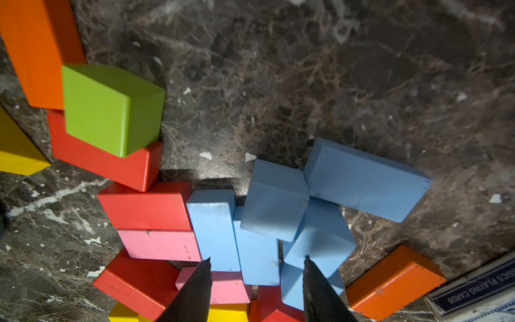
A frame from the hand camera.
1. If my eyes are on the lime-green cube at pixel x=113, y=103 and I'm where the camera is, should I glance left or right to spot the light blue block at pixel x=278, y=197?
right
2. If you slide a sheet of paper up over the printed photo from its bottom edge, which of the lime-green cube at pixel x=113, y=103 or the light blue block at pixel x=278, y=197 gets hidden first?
the light blue block
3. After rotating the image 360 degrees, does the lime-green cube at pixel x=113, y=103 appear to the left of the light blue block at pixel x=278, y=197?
yes
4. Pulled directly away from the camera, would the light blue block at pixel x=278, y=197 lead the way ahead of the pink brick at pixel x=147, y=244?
no
